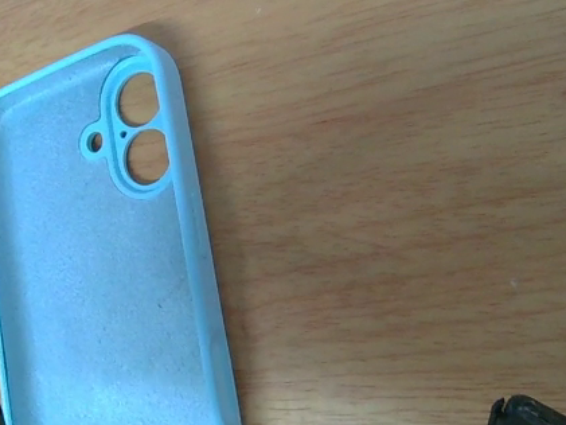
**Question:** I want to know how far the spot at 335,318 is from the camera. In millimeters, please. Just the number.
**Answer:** 131

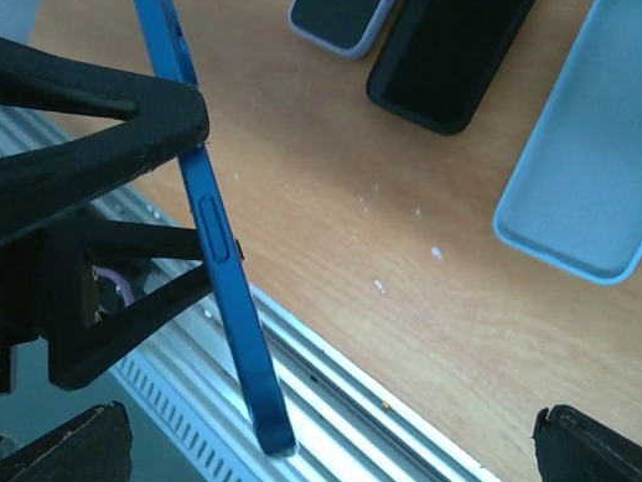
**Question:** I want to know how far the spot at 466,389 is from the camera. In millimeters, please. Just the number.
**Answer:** 293

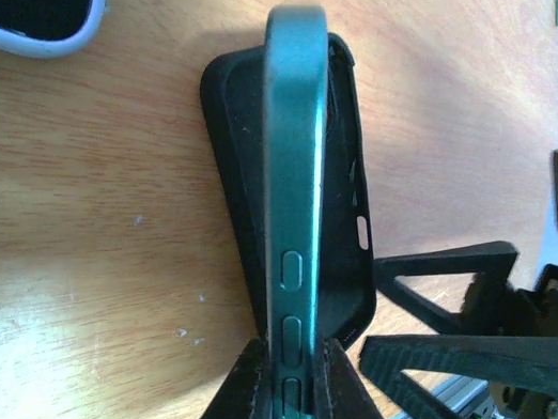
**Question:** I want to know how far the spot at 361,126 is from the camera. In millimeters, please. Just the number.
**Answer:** 214

